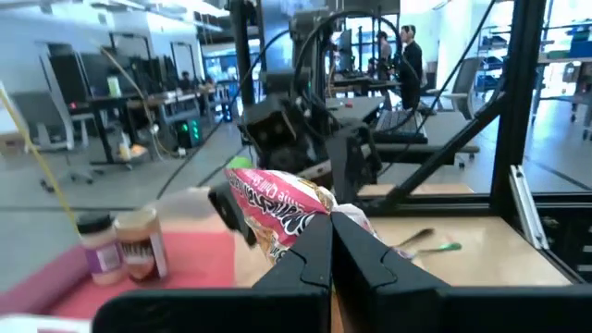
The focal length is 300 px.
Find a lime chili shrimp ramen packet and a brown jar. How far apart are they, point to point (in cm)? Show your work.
Lime chili shrimp ramen packet: pixel (280, 199), depth ≈ 11.7 cm
Brown jar: pixel (136, 223), depth ≈ 42.6 cm
Offset across the image ≈ 23.4 cm
Depth offset = 42.6 - 11.7 = 30.9 cm
Straight-line distance = sqrt(offset across the image^2 + depth offset^2) = sqrt(23.4^2 + 30.9^2) = 38.8 cm
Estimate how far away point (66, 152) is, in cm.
345.6
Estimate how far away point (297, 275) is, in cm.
6.3
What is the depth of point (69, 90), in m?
3.627
